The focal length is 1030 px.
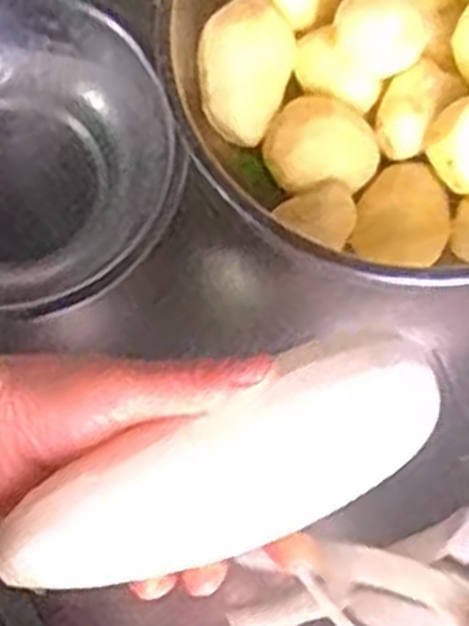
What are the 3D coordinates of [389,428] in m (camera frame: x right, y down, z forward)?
(0.058, 0.043, 0.384)

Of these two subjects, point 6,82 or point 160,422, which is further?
point 6,82

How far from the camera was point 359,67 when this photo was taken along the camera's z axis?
1.885 feet

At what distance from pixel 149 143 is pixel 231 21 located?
0.246 ft

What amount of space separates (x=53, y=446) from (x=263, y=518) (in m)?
0.082

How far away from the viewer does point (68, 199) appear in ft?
2.014

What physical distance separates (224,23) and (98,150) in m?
0.092

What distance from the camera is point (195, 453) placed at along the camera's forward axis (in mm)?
370

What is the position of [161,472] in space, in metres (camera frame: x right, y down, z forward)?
(-0.026, 0.058, 0.369)

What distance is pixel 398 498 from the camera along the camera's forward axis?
531 millimetres

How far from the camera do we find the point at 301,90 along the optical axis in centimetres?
57.8

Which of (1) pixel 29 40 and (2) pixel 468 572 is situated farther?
(1) pixel 29 40

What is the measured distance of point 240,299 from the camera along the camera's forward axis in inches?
23.99

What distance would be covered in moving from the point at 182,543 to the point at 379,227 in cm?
22.0

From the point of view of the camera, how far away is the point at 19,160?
0.602m

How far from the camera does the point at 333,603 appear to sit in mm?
503

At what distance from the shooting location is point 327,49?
1.893 feet

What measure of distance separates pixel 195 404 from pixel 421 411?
88 millimetres

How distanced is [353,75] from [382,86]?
0.017 metres

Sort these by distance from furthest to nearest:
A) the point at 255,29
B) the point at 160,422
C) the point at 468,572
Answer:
the point at 255,29 → the point at 468,572 → the point at 160,422

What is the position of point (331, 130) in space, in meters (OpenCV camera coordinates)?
(0.050, -0.093, 0.555)

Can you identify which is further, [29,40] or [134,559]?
[29,40]

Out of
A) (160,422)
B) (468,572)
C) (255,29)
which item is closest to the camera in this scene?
(160,422)
